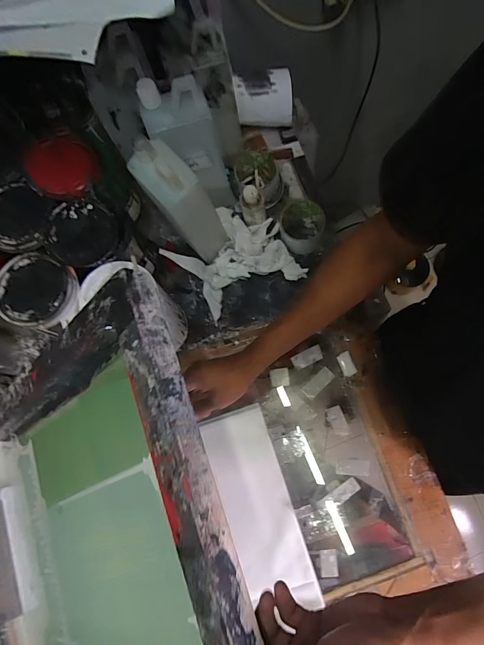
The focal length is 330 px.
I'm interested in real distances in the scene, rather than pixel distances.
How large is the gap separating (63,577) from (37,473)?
0.458ft

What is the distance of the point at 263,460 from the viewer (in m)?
0.534

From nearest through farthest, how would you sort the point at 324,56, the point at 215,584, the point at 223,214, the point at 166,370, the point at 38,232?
the point at 215,584, the point at 166,370, the point at 38,232, the point at 223,214, the point at 324,56

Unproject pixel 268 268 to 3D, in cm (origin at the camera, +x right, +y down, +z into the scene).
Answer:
(6.0, -8.8, 62.9)

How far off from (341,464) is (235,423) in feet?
0.649

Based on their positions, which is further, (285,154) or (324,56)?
(324,56)

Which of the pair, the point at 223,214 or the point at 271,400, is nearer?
the point at 271,400

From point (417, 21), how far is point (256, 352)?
2.997 ft

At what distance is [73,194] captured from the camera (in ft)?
1.849

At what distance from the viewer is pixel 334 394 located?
55.7 cm

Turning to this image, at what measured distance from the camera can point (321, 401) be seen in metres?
0.557

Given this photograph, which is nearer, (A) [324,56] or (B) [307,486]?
(B) [307,486]

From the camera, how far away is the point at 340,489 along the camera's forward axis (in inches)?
19.71

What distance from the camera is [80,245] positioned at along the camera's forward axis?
537 millimetres

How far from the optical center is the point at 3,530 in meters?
0.494

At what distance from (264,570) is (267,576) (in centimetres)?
1.0

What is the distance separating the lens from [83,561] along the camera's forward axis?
38.4 centimetres

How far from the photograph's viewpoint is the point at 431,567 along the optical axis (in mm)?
433

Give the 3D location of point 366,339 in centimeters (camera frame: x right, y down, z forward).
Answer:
(23.4, 3.9, 57.2)

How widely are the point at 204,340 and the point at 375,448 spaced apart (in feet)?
1.185

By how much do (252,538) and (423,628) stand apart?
1.144ft

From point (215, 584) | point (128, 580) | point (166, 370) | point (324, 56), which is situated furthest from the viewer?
point (324, 56)

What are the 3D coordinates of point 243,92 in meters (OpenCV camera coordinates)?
(0.020, -0.400, 0.681)
